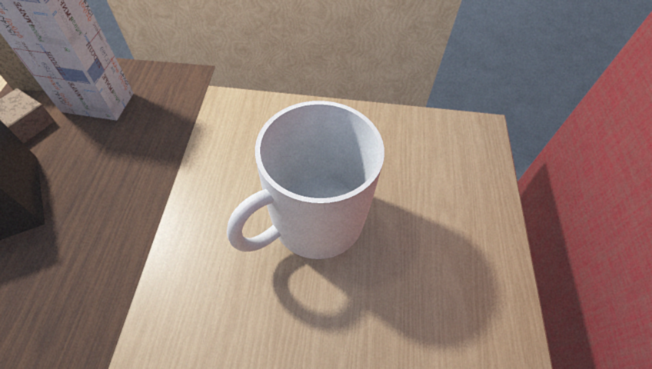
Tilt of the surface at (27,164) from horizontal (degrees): 90
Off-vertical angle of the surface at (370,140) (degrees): 0
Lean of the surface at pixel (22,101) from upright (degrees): 90
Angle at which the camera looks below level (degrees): 57
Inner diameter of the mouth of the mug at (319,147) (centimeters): 7.8
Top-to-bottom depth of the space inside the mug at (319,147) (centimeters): 8.8
